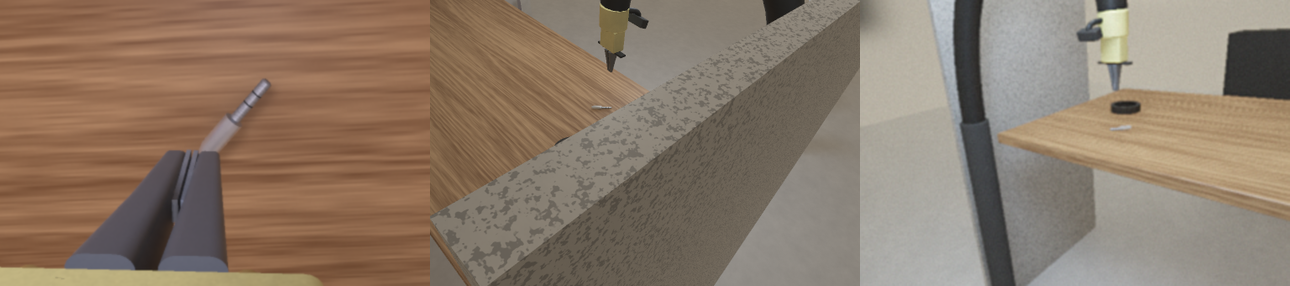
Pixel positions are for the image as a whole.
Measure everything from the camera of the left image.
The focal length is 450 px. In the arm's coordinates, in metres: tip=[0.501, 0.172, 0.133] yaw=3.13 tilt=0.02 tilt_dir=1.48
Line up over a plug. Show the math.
Plug: pixel (233, 120)
Going straight down, the gripper lands at: (217, 60)
Gap right in the image ≈ 0.009 m
Gap up in the image ≈ -0.032 m
Image right, in the arm's axes = (cos(yaw), sin(yaw)) = (cos(3.13), sin(3.13)) = (-1.000, 0.012)
Image up, in the arm's axes = (-sin(yaw), cos(yaw)) = (-0.012, -1.000)
Move = gap right · image right + gap up · image up = 0.009 · (-1.000, 0.012) + (-0.032) · (-0.012, -1.000) = (-0.009, 0.032) m
Target = tip + move = (0.501, 0.172) + (-0.009, 0.032) = (0.492, 0.204) m
Distance to move = √((-0.009)² + 0.032²) = 0.033 m
Lined up before the move (within 0.02 m)? 0.033 ≥ 0.02, so no
